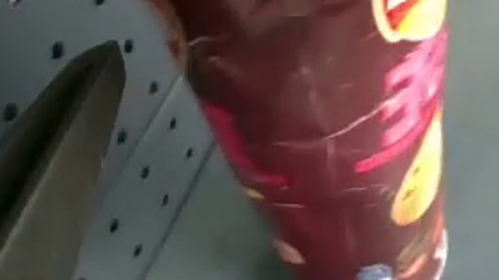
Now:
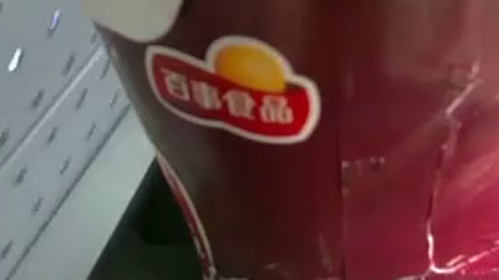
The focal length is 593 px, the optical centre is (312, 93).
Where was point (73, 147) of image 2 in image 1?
hidden
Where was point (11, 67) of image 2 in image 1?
hidden
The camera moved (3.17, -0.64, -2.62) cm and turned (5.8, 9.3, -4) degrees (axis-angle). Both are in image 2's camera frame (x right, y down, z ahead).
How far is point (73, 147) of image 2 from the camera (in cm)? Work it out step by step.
In image 1: hidden, so can't triangulate
Depth ~ 30.8 cm
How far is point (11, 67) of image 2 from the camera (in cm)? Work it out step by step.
In image 1: hidden, so can't triangulate
Depth ~ 25.0 cm
